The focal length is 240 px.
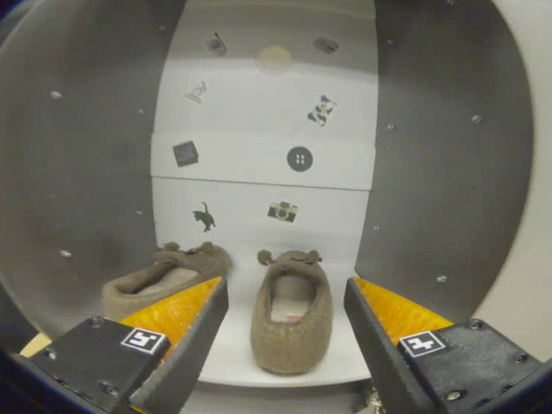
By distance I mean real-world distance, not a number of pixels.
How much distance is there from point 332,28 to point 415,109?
0.226 m

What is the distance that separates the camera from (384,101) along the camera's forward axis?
0.304 meters

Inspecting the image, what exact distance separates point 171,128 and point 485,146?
1.291ft

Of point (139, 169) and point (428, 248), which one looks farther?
point (139, 169)

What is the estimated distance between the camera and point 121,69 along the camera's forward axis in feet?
0.660

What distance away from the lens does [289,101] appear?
1.079 feet

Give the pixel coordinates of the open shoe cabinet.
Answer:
[57, 162]

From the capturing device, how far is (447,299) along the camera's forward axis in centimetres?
16.2

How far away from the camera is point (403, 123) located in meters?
0.259

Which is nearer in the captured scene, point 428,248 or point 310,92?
point 428,248

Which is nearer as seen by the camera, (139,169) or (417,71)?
(417,71)

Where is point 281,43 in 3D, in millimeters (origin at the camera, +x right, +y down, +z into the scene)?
(5, -291, 300)

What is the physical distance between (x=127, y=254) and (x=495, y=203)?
0.404 metres

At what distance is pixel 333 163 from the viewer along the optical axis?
0.353 m

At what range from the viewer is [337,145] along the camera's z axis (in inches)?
13.61

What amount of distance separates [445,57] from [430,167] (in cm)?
13.7

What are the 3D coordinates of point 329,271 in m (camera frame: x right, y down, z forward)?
(0.088, 0.125, 0.389)

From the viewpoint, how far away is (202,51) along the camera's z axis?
303mm
